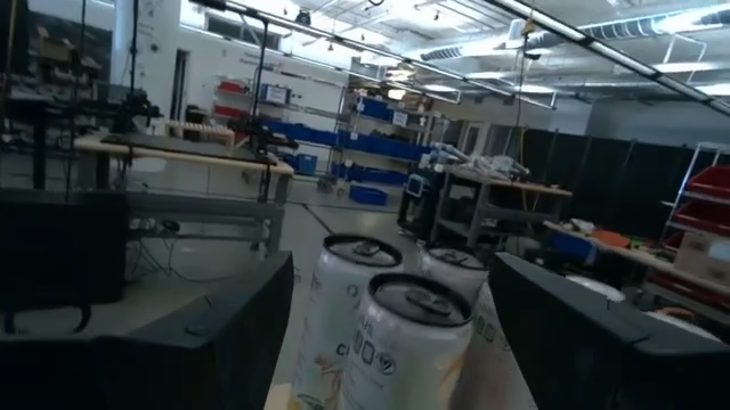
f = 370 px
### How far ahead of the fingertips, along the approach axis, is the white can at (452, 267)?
12.4 centimetres or so.

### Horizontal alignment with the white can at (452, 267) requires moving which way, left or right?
I'm going with right.

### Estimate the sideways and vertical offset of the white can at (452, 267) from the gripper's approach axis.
You'd move 4.6 centimetres right and 6.6 centimetres down.

